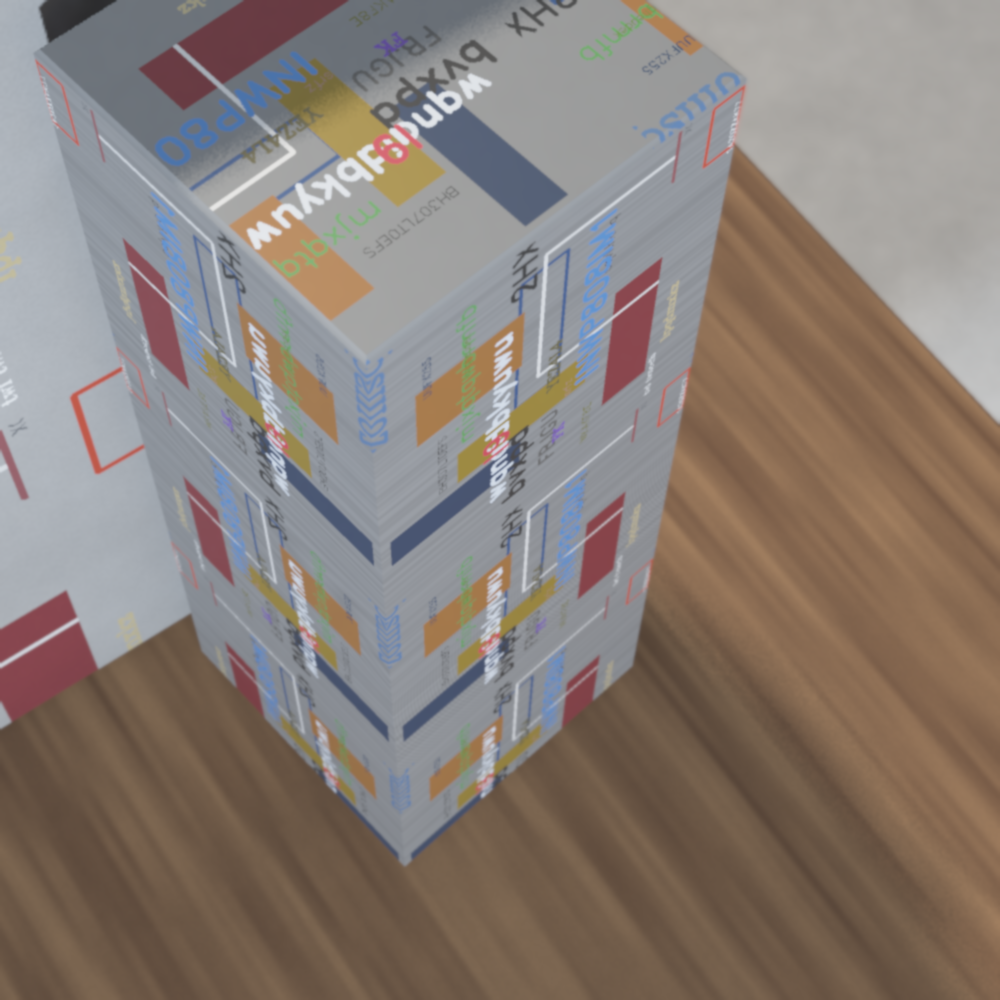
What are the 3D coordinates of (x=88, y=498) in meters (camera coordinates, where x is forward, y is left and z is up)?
(0.390, 0.084, 0.000)

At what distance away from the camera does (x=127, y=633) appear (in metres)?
0.444

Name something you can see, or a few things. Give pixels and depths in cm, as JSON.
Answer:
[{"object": "box", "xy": [403, 349], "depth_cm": 25.2}]

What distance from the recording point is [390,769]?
1.242 ft

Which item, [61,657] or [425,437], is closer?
[425,437]

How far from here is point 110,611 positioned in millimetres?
431

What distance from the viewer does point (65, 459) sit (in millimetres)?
374

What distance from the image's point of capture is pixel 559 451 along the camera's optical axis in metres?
0.320

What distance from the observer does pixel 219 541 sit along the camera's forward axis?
1.212 feet

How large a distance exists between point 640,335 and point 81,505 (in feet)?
0.450

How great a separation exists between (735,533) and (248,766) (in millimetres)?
131

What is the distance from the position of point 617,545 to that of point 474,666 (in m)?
0.039

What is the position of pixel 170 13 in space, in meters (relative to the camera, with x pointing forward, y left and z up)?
(0.275, 0.047, 0.070)

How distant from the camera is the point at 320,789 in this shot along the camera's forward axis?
436 millimetres

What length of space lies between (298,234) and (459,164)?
0.97 inches

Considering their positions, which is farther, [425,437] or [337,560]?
[337,560]

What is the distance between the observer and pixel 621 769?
44.0 centimetres

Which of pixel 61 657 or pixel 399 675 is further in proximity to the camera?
pixel 61 657
